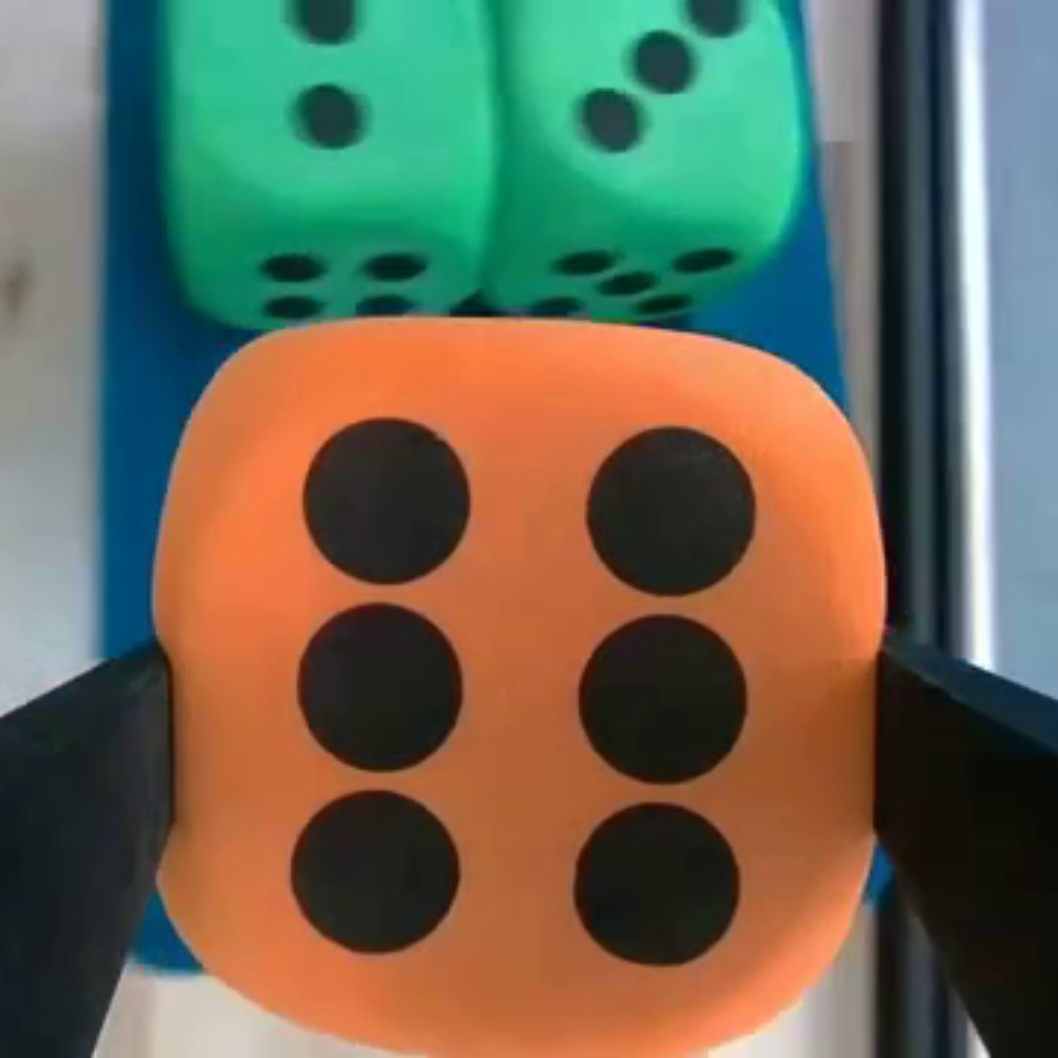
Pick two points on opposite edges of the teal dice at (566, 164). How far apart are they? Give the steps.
True size: about 15.7 cm
Opposite edges: (166, 164), (806, 164)
Apparent size = 806 - 166 = 640 px
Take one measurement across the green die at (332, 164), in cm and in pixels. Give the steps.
True size: about 7.7 cm
Opposite edges: (166, 164), (495, 164)
Apparent size = 495 - 166 = 329 px
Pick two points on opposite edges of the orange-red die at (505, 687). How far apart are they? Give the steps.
True size: about 7.2 cm
Opposite edges: (177, 687), (871, 687)
Apparent size = 871 - 177 = 694 px
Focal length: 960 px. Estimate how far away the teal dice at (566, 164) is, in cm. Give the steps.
Distance = focal length * true size / apparent size = 960 * 15.7 / 640 = 23.6 cm
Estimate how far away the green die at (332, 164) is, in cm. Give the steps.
Distance = focal length * true size / apparent size = 960 * 7.7 / 329 = 22.5 cm
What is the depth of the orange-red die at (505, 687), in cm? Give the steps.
Distance = focal length * true size / apparent size = 960 * 7.2 / 694 = 10.0 cm
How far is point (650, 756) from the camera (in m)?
0.098
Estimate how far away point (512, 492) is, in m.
0.098
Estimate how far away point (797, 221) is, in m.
0.255
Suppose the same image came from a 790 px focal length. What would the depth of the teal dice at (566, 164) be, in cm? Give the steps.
Distance = focal length * true size / apparent size = 790 * 15.7 / 640 = 19.4 cm
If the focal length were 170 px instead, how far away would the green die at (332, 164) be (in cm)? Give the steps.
Distance = focal length * true size / apparent size = 170 * 7.7 / 329 = 4.0 cm
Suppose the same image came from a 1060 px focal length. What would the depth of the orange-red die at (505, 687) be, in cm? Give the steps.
Distance = focal length * true size / apparent size = 1060 * 7.2 / 694 = 11.0 cm
